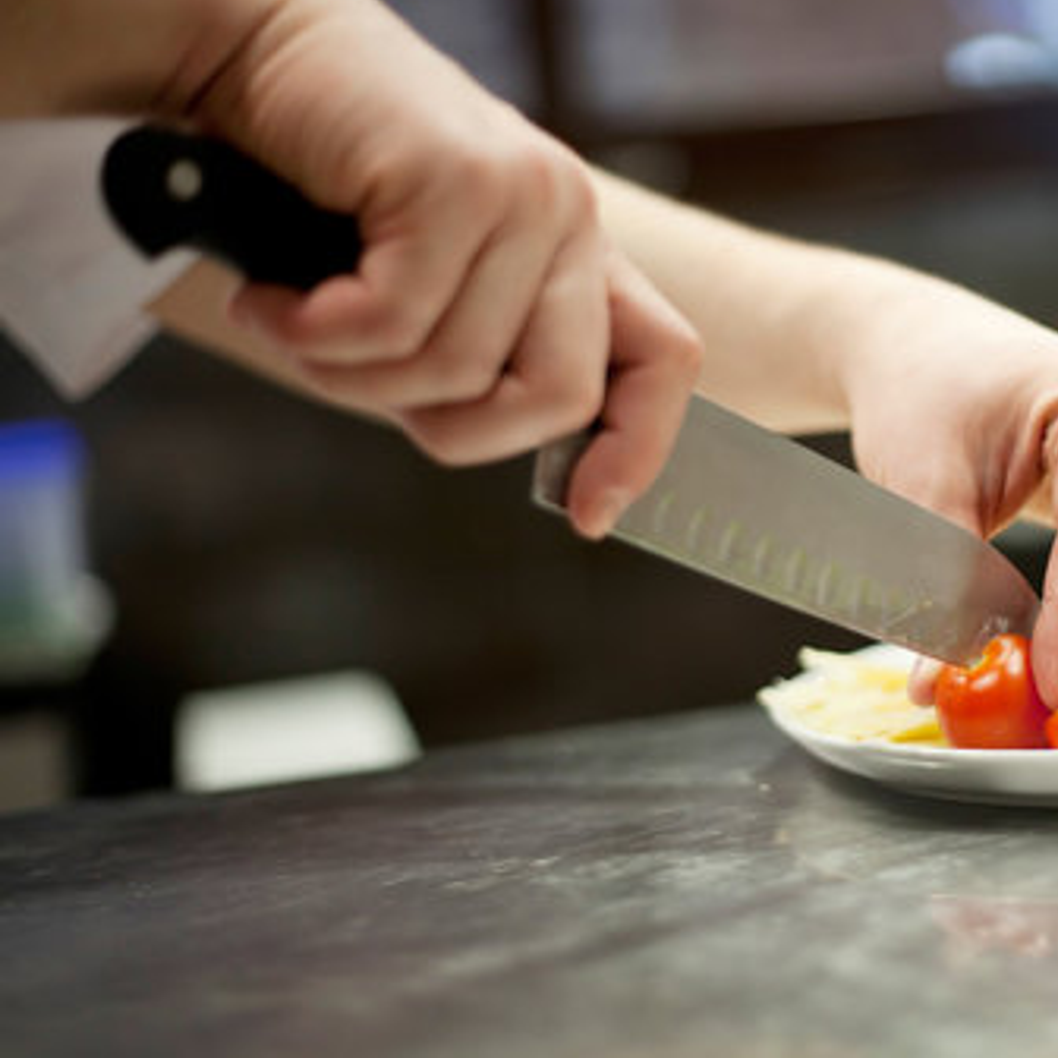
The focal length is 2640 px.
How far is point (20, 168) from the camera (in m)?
0.908
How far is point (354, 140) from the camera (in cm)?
63.2
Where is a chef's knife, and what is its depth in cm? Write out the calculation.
Pixel: (713, 455)
Edge pixels: (108, 152), (1028, 631)
Apparent size = sqrt((1028 - 108)^2 + (631 - 152)^2) = 1037 px
Real size ≈ 30.1 cm
Distance = focal length * real size / apparent size = 2640 * 30.1 / 1037 = 76.6 cm
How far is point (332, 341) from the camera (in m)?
0.633
